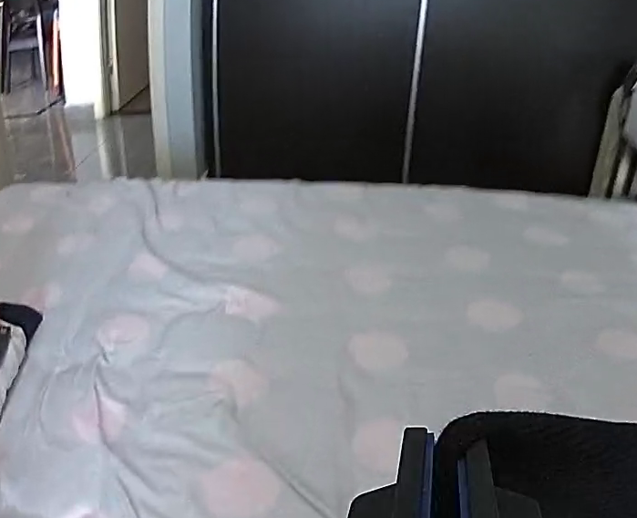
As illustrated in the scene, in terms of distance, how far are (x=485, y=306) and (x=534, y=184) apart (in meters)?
1.346

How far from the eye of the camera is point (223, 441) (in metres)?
0.547

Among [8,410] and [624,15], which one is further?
[624,15]

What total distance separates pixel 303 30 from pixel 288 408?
144.0 centimetres

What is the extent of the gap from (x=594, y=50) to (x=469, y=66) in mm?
448

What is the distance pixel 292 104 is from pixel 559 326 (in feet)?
4.446

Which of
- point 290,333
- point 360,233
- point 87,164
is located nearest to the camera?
point 290,333

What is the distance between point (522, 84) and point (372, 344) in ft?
4.665

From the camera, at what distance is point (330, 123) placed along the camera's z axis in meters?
1.872

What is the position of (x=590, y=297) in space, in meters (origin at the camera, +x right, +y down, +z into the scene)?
(0.407, 0.056, 0.770)

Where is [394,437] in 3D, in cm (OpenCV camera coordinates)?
(7.5, 18.4, 55.6)

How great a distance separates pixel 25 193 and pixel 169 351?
0.678 m

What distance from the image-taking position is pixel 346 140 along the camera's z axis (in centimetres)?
189.7

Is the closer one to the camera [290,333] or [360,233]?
[290,333]

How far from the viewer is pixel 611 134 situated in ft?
5.216

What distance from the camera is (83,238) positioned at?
0.922 metres

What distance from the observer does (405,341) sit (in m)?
0.688

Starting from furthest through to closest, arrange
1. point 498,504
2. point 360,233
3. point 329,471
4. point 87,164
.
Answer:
point 87,164 > point 360,233 > point 329,471 > point 498,504

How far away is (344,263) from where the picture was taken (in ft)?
2.783

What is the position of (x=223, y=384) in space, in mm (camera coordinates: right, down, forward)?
(-111, 139, 623)

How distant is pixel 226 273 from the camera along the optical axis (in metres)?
0.828

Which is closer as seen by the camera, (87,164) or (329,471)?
(329,471)

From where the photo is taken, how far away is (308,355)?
66.9 centimetres
